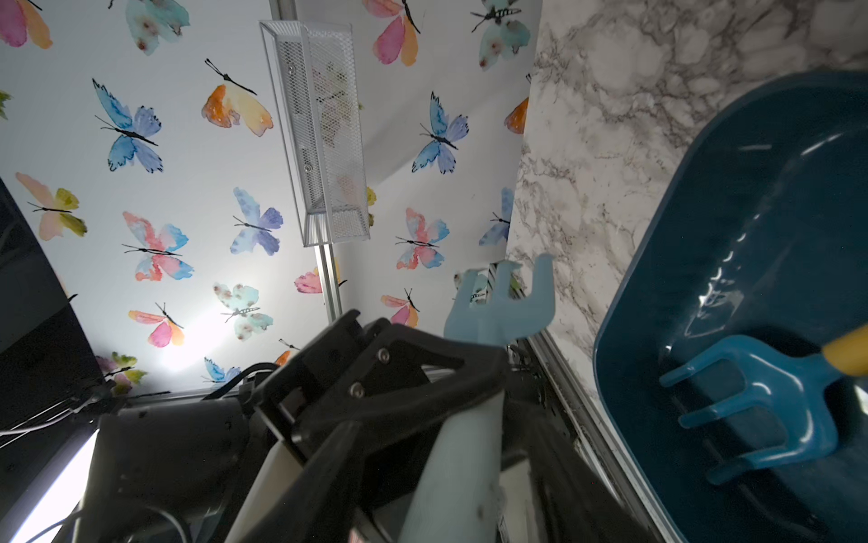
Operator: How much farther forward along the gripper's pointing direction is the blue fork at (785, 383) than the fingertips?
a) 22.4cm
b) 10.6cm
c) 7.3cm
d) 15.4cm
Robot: c)
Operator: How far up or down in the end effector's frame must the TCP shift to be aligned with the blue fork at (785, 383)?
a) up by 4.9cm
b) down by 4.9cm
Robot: b)
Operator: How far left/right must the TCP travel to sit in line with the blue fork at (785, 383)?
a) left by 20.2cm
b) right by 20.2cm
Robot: b)
